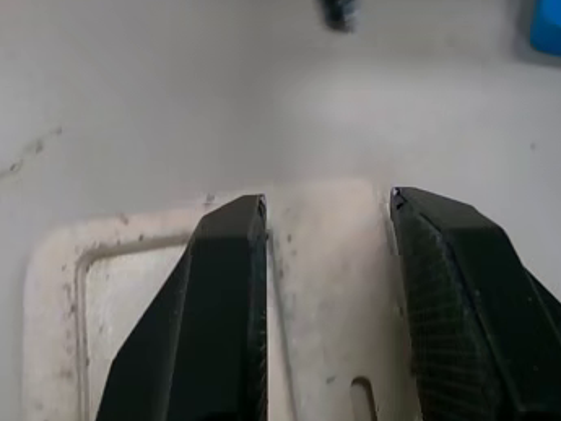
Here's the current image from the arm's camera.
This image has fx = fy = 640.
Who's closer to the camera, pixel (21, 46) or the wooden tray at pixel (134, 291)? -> the wooden tray at pixel (134, 291)
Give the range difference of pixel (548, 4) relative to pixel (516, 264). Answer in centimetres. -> 3.7 cm
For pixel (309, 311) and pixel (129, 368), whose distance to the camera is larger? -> pixel (309, 311)
